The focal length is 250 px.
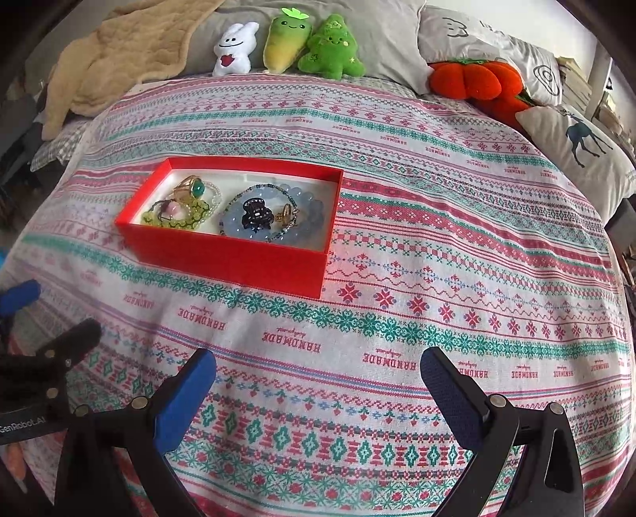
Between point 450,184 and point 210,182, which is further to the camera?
point 450,184

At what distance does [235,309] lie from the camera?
6.80 inches

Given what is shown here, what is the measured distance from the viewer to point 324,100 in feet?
1.040

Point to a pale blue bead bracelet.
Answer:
(310, 211)

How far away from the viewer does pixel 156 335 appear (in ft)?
0.504

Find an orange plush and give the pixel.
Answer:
(473, 80)

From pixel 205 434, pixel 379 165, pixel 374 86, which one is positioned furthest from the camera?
pixel 374 86

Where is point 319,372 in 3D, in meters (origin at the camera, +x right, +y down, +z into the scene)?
(0.000, 0.061, 0.153)

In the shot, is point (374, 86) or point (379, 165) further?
point (374, 86)

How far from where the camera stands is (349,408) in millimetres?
142

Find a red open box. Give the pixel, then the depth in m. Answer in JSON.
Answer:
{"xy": [223, 259], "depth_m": 0.158}

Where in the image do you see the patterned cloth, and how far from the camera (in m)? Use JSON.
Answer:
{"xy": [437, 239], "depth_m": 0.212}

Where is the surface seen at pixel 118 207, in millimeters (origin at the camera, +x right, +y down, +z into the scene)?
(-230, -82, 203)

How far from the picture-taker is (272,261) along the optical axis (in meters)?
0.151

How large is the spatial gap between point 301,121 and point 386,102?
16.3 centimetres

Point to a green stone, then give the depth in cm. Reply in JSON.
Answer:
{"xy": [195, 188], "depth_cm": 17.2}

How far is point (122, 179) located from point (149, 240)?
0.585ft

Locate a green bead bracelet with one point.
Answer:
[187,217]

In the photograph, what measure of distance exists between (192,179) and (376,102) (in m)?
0.332

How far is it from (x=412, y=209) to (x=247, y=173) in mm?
161

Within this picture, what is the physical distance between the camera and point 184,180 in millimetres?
177

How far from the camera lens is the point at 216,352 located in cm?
15.7

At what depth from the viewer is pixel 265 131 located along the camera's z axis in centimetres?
28.0
